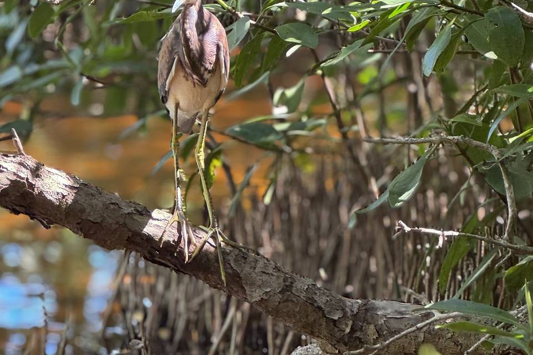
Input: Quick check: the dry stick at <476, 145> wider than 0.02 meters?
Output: no
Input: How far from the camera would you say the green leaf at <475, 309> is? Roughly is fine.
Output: 1.3 meters
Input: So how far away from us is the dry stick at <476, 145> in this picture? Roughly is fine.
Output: 1.4 meters
